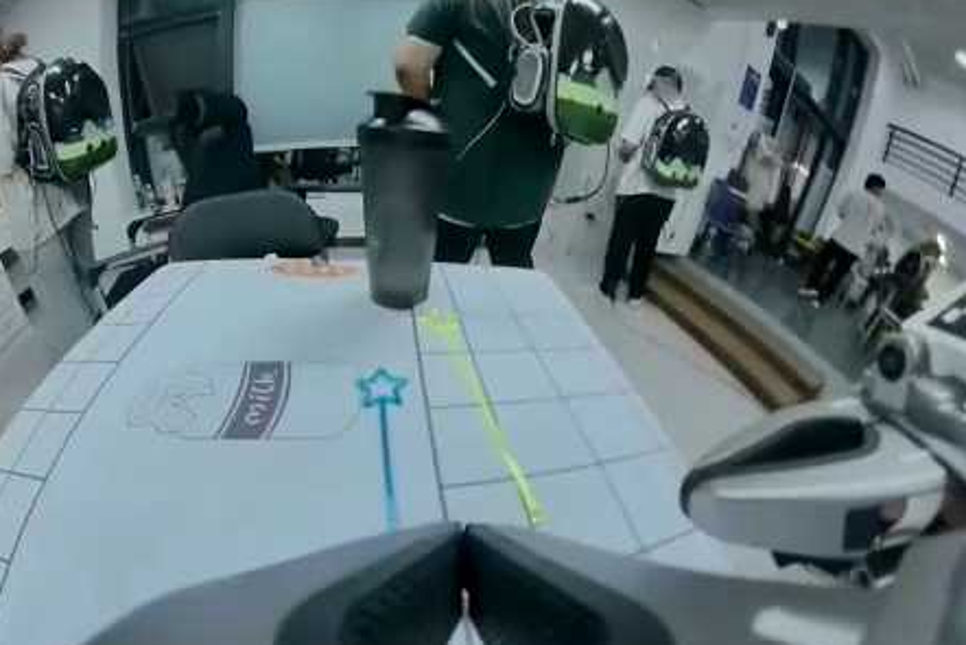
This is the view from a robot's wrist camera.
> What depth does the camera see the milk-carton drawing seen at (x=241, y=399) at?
Roughly 9.2 inches from the viewpoint.
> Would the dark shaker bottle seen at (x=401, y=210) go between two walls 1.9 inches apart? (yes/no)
no
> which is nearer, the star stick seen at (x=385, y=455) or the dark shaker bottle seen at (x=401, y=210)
The star stick, I think.
